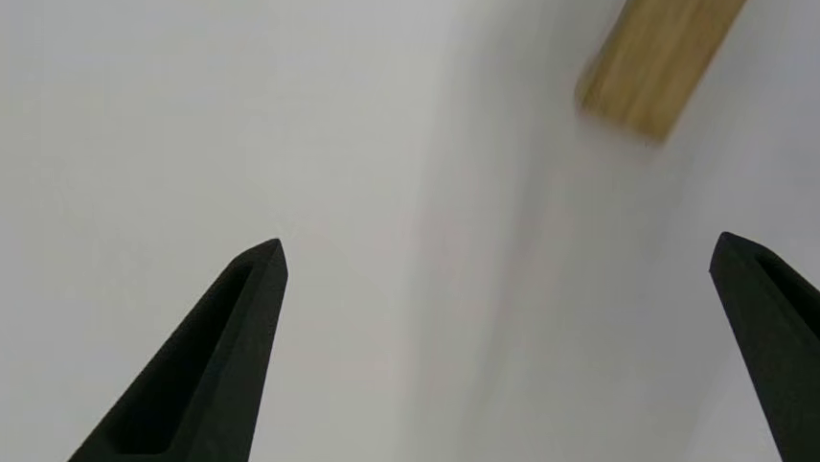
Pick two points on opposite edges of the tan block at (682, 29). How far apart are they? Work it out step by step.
True span: about 2.9 cm
Endpoints: (626, 2), (719, 47)
Span in pixels = sqrt((719 - 626)^2 + (47 - 2)^2) = 103 px
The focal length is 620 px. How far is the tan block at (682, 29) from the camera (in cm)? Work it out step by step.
Distance = focal length * true span / span in pixels = 620 * 2.9 / 103 = 17.5 cm
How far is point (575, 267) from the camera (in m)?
0.24
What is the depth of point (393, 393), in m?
0.28
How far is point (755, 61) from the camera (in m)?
0.20
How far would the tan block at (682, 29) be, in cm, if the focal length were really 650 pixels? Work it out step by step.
Distance = focal length * true span / span in pixels = 650 * 2.9 / 103 = 18.3 cm
